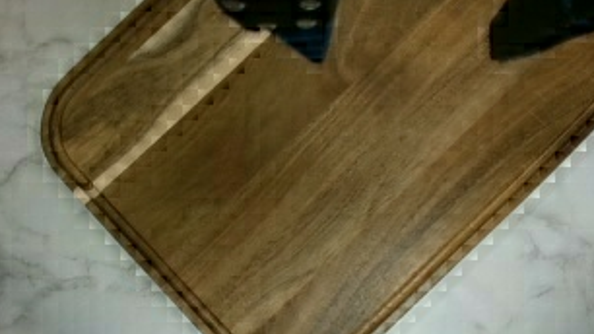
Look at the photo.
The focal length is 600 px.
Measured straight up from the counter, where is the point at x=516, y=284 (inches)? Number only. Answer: 0.0
